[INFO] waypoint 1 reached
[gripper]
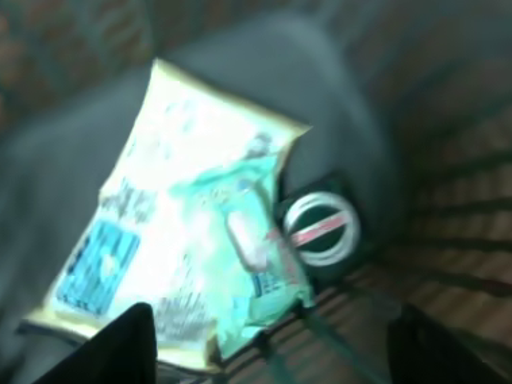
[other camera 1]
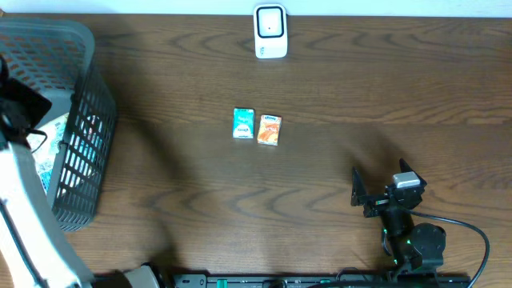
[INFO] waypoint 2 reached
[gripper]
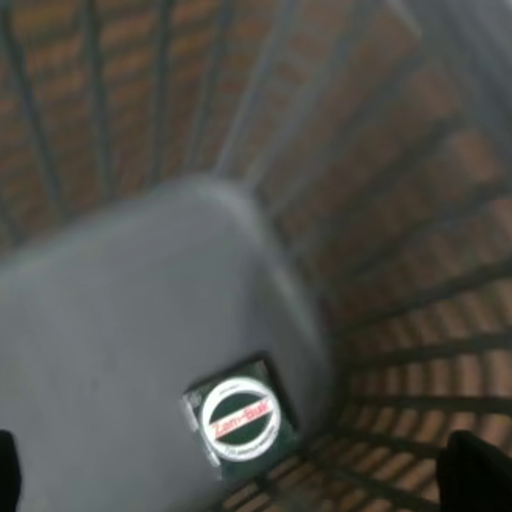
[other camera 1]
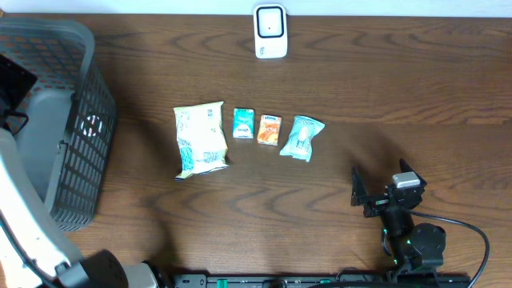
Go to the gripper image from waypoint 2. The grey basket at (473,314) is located 21.4 cm from the end effector's fingertips.
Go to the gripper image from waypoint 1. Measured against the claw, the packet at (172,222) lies left.
